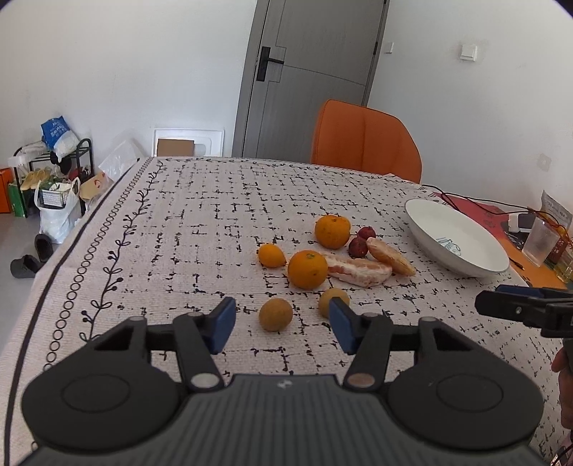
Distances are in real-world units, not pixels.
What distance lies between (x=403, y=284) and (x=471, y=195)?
97.1 centimetres

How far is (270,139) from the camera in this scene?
1.696 metres

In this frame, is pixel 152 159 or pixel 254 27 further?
pixel 254 27

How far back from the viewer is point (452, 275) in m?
0.319

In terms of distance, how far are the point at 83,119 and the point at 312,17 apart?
1647 millimetres

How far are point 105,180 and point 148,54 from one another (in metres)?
0.835

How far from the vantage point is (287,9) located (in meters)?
1.205

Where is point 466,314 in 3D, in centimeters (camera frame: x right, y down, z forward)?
(21.9, 9.0, 25.5)

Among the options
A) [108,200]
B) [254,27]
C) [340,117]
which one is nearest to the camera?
[108,200]

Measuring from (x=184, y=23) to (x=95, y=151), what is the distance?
103.0cm

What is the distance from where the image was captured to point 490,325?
24.2 cm

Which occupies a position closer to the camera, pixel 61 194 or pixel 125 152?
pixel 61 194

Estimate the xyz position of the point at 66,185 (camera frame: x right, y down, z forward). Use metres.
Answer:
(-1.250, -0.308, 1.124)

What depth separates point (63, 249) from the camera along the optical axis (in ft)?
0.727

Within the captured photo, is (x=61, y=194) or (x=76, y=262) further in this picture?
(x=61, y=194)

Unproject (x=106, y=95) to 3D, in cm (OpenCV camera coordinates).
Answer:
(-114.2, -92.4, 123.9)

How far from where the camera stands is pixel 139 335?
0.255ft

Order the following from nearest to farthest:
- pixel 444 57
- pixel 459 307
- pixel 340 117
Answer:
pixel 459 307
pixel 340 117
pixel 444 57

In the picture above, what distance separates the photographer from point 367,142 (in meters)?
0.891

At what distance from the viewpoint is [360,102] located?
5.496 feet

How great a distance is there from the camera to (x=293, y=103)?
159.1 cm

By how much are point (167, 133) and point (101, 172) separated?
501 mm

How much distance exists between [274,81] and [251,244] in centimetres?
155.6
